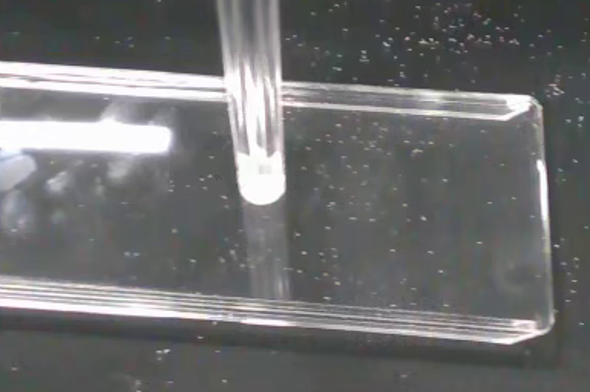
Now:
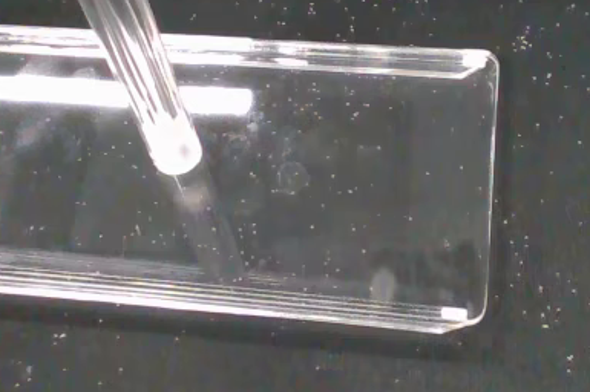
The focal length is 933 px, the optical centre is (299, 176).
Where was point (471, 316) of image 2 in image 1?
[540, 327]
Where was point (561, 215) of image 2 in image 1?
out of view
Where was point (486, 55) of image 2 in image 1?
[528, 100]
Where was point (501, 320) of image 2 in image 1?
[561, 331]
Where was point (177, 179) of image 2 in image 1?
[262, 209]
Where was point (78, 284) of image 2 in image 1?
[176, 303]
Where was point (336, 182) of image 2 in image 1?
[405, 211]
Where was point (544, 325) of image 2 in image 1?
out of view
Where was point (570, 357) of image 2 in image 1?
out of view
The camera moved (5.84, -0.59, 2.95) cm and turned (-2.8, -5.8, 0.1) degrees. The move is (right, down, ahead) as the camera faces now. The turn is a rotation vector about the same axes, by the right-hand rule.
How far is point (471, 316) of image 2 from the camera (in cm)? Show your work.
Match in image 1: (540, 327)
Lens distortion: small
With the camera's turn undone = (540, 327) rotated by (2.8, 5.8, -0.1) degrees = (642, 284)
Disparity in x = 642 - 471 = 171 px
Pixels from centre = 642 - 299 = 343 px
Depth = (focal length × move right - pixels from centre × move ahead) / disparity = (933 × 5.84 - 343 × 2.95) / 171 = (5448.72 - 1011.85) / 171 = 4436.87 / 171 = 25.9 cm
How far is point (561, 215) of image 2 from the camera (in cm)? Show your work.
Match in image 1: out of view, so can't triangulate
Depth ≈ 28.5 cm
